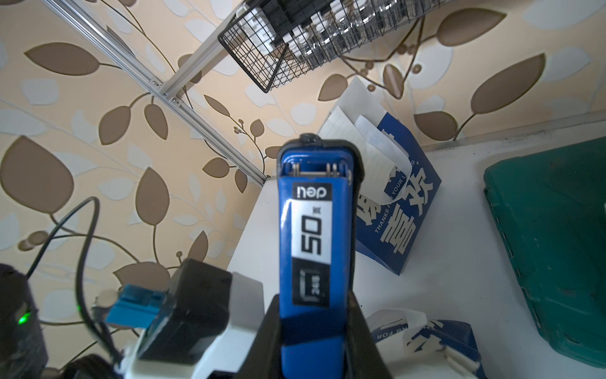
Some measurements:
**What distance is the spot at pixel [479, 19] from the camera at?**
31.8 centimetres.

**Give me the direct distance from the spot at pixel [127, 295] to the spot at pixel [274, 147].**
63.3 centimetres.

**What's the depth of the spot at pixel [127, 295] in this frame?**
10.3 centimetres.

